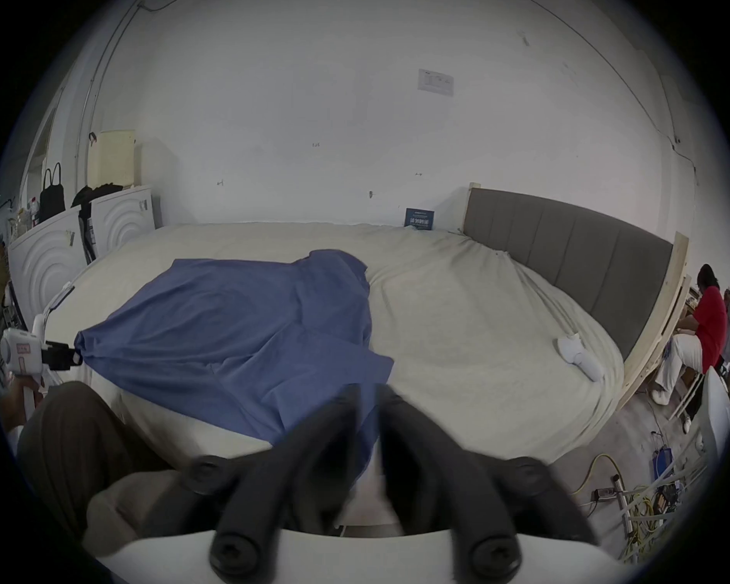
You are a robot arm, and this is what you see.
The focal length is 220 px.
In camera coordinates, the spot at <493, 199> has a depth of 88.5 cm.
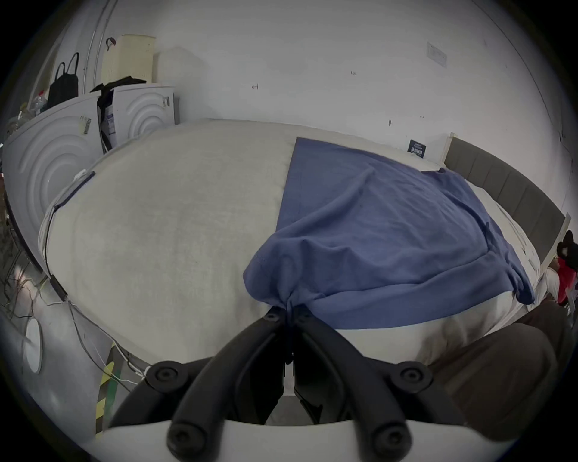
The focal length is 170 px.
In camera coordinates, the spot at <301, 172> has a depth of 26.4 cm.
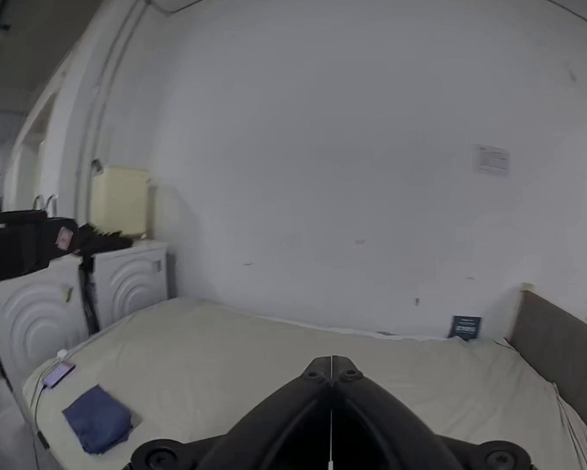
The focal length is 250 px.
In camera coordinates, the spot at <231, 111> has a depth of 149.3 cm.
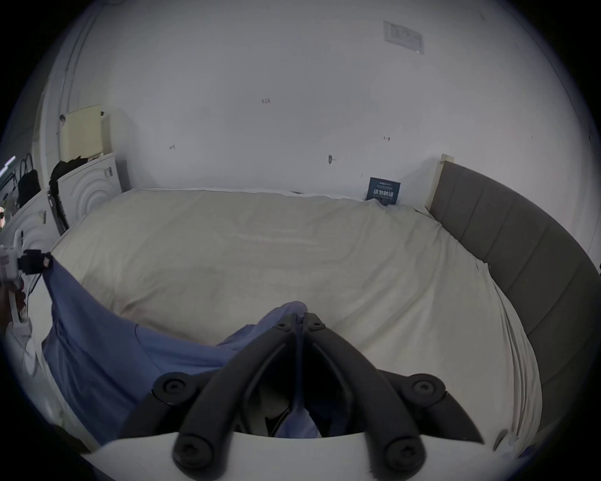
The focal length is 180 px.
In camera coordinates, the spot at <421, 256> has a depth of 45.0 cm.
